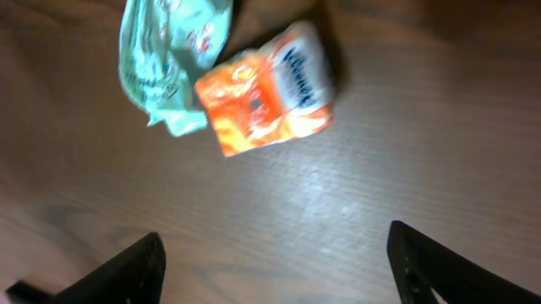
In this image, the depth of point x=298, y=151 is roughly 183 millimeters.
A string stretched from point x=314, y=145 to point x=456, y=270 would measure 121 millimeters.
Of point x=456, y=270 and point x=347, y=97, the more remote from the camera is point x=347, y=97.
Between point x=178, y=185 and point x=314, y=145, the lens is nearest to point x=314, y=145.
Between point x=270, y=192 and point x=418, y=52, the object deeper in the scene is point x=270, y=192.
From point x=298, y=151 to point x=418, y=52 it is 88 millimeters.
